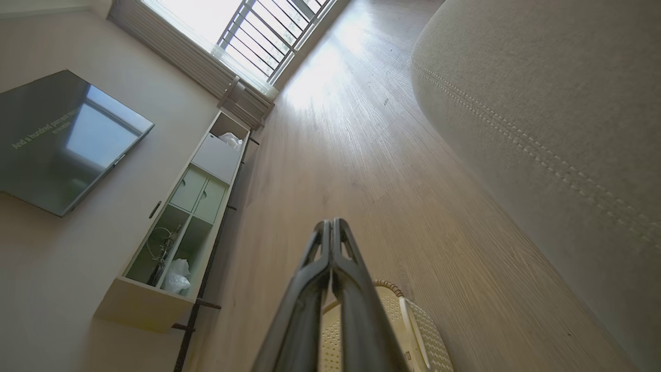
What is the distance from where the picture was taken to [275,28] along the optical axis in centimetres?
306.0

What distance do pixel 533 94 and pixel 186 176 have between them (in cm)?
185.5

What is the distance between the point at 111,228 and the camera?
4.889 feet

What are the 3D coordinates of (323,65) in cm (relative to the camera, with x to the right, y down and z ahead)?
(-5.4, -106.0, 226.1)

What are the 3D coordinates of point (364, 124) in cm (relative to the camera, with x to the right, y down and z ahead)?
(15.5, -27.1, 114.3)

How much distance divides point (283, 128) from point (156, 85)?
1486mm

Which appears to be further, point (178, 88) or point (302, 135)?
point (178, 88)

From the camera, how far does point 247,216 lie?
177.4 cm

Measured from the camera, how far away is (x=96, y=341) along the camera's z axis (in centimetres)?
115.4

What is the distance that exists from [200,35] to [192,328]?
10.066 feet

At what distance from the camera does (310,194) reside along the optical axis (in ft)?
3.963

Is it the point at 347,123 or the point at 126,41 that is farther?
the point at 126,41

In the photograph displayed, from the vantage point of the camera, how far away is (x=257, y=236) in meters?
1.448

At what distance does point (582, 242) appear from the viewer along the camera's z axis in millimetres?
153

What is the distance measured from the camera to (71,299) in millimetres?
1179

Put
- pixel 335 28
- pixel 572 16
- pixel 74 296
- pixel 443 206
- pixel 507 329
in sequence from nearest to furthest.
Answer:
pixel 572 16
pixel 507 329
pixel 443 206
pixel 74 296
pixel 335 28

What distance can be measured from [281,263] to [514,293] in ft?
2.833
